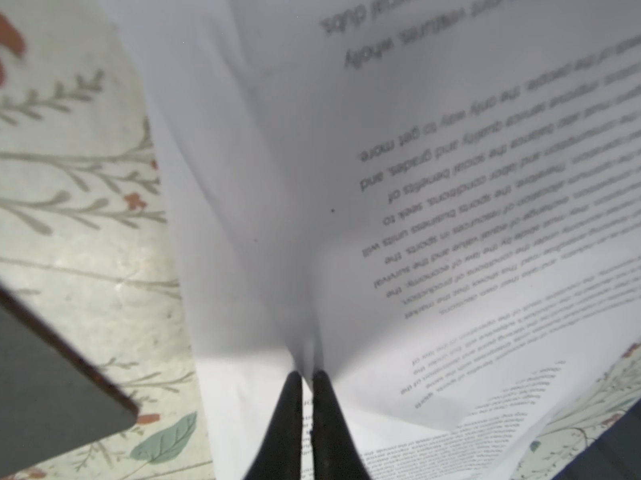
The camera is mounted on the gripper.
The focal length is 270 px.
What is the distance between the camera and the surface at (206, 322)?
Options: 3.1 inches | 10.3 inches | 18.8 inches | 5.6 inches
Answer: 3.1 inches
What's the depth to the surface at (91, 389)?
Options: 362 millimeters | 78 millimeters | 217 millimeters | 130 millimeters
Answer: 78 millimeters
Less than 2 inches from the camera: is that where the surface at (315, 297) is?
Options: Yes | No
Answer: No
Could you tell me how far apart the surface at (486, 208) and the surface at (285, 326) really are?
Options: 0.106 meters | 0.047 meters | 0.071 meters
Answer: 0.071 meters
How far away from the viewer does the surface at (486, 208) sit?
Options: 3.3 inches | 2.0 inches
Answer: 3.3 inches
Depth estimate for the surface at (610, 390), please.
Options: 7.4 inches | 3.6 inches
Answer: 7.4 inches
